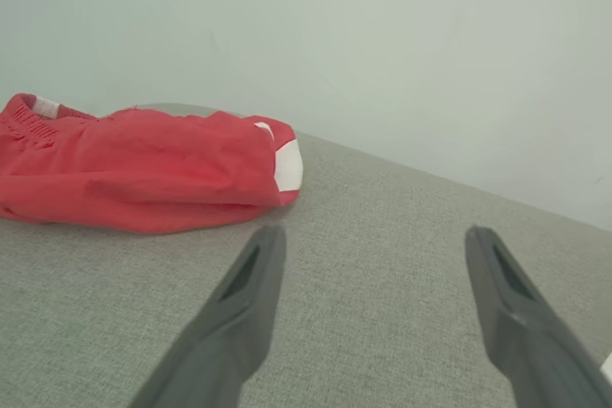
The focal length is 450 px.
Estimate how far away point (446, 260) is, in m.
0.33
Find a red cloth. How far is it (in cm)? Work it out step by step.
Pixel: (146, 171)
Endpoints: (115, 228), (126, 110)
Size in the image = sqrt((126 - 115)^2 + (228 - 110)^2) = 119 px
Actual size ≈ 7.7 cm
Depth = focal length * actual size / size in the image = 450 * 7.7 / 119 = 29.1 cm
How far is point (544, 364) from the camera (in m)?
0.07
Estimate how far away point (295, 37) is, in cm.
62.8
